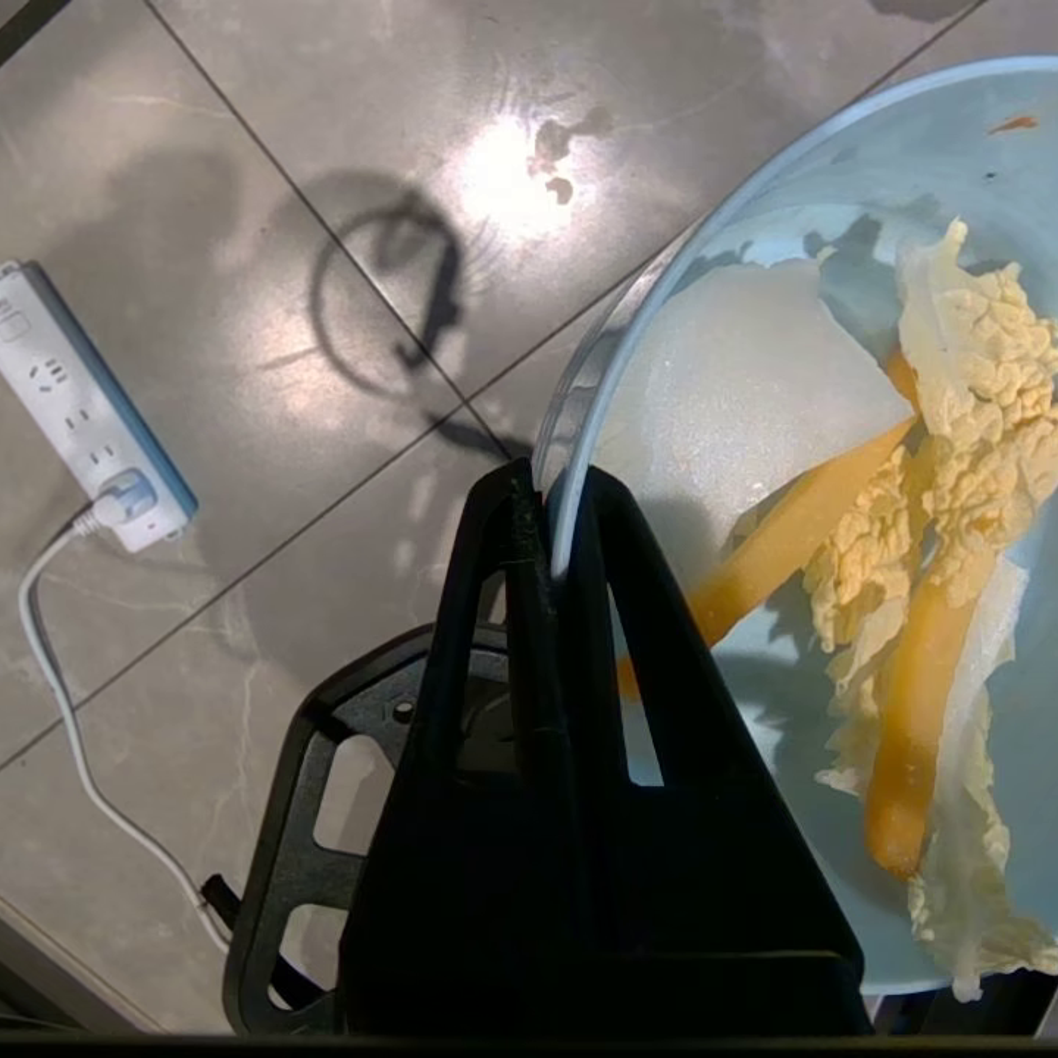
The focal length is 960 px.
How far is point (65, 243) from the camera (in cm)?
68.5
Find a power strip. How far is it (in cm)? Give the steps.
Location: (24, 325)
Edge pixels: (44, 432), (115, 382)
Apparent size = √((115 - 44)² + (432 - 382)²) = 87 px
Actual size ≈ 6.3 cm
Distance = focal length × actual size / apparent size = 960 × 6.3 / 87 = 69.5 cm
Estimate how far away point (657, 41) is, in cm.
66.7
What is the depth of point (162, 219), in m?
0.68
